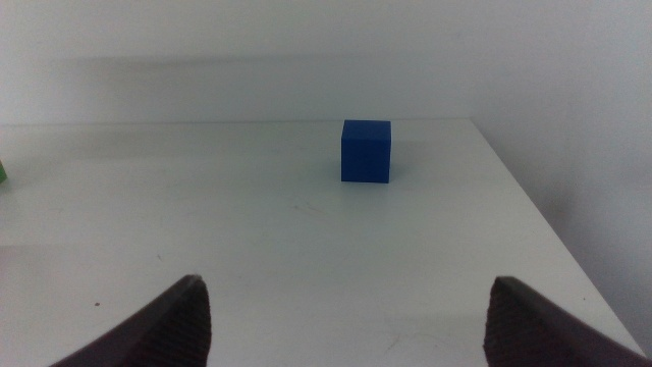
The real-world width of the blue cube is close to 4.9 cm.
